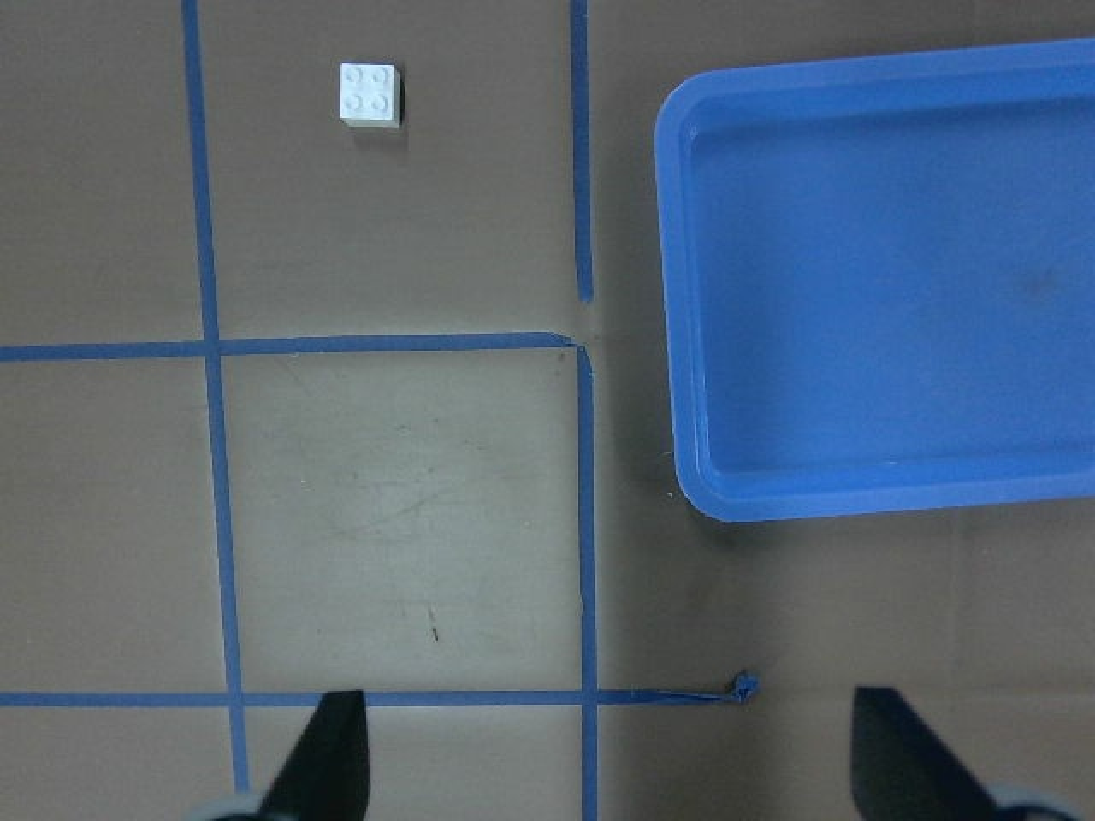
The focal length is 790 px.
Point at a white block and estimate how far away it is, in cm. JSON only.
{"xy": [366, 84], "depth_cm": 47.5}
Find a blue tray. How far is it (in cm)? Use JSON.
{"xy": [880, 218], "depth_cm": 49.1}
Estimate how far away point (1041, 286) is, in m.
0.49
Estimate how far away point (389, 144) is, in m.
0.50
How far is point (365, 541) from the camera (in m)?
0.53
